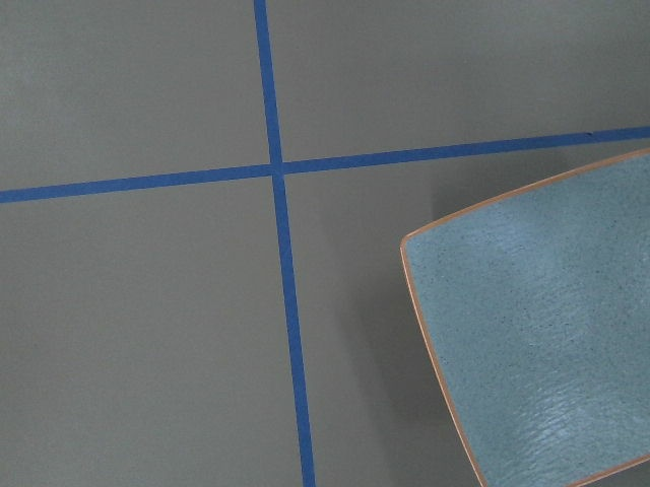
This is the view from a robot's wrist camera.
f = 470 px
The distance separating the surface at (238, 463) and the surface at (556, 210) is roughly 31.7 cm.
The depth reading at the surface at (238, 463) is 38.5 cm.
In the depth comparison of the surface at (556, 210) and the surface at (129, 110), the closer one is the surface at (556, 210).
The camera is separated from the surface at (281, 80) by 40.1 cm.
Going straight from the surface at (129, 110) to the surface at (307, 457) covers 32.5 cm.
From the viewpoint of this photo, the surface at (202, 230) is 39.3 cm away.
